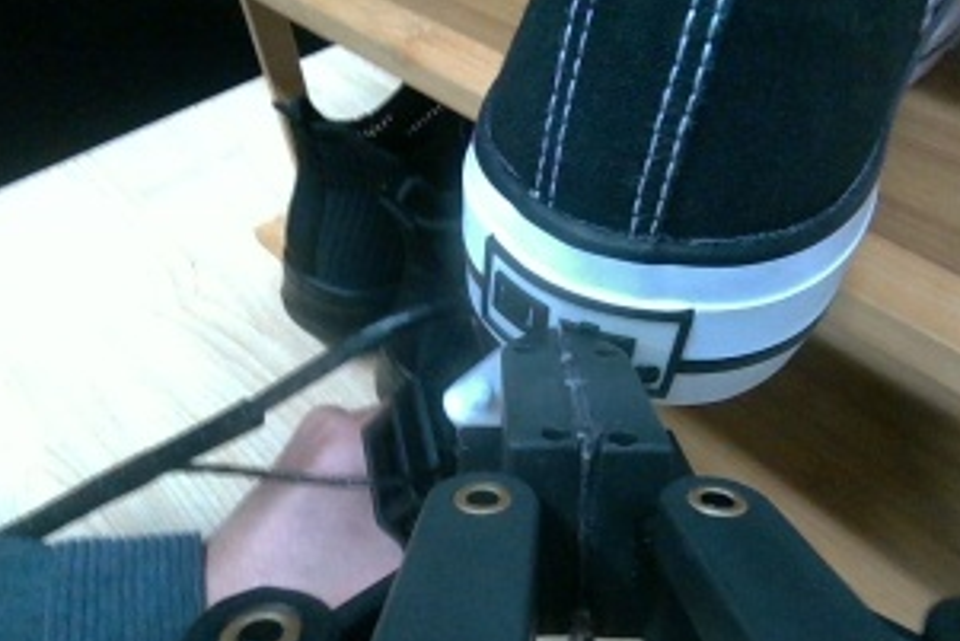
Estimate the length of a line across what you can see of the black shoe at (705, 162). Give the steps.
True size ≈ 7.8 cm
Endpoints: (487, 101), (871, 209)
Size in the image = √((871 - 487)² + (209 - 101)²) = 399 px
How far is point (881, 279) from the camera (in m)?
0.14
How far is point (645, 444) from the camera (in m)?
0.08
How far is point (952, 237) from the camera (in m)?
0.15
